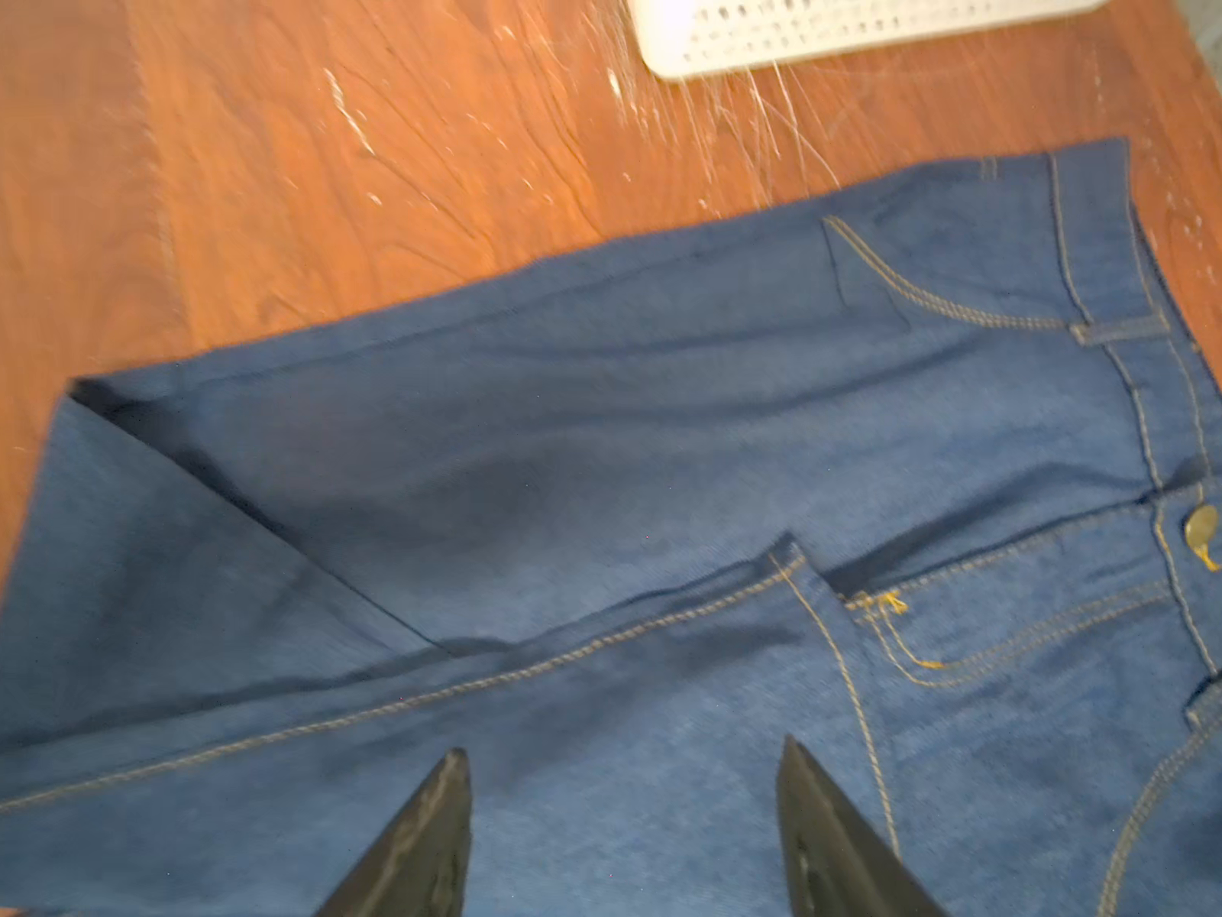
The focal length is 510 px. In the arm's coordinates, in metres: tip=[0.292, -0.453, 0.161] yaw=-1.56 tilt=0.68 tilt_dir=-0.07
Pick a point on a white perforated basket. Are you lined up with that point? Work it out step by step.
White perforated basket: pixel (698, 36)
Spot straight below the gripper: (604, 667)
Gap right in the picture ≈ 0.049 m
Gap up in the picture ≈ 0.298 m
Picture right, in the arm's axes = (cos(yaw), sin(yaw)) = (cos(-1.56), sin(-1.56)) = (0.011, -1.000)
Picture up, in the arm's axes = (-sin(yaw), cos(yaw)) = (1.000, 0.011)
Move = gap right × picture right + gap up × picture up = 0.049 × (0.011, -1.000) + 0.298 × (1.000, 0.011) = (0.299, -0.046) m
Goal = tip + move = (0.292, -0.453) + (0.299, -0.046) = (0.591, -0.499) m
Length of the move = √(0.299² + (-0.046)²) = 0.303 m
Lined up (within 0.02 m)? 0.303 ≥ 0.02, so no
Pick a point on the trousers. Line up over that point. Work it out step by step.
Trousers: pixel (820, 469)
Spot straight below the gripper: (604, 667)
Gap right in the picture ≈ 0.105 m
Gap up in the picture ≈ 0.084 m
Picture right, in the arm's axes = (cos(yaw), sin(yaw)) = (cos(-1.56), sin(-1.56)) = (0.011, -1.000)
Picture up, in the arm's axes = (-sin(yaw), cos(yaw)) = (1.000, 0.011)
Move = gap right × picture right + gap up × picture up = 0.105 × (0.011, -1.000) + 0.084 × (1.000, 0.011) = (0.085, -0.104) m
Goal = tip + move = (0.292, -0.453) + (0.085, -0.104) = (0.377, -0.557) m
Length of the move = √(0.085² + (-0.104)²) = 0.134 m
Lined up before moving (within 0.02 m)? 0.134 ≥ 0.02, so no
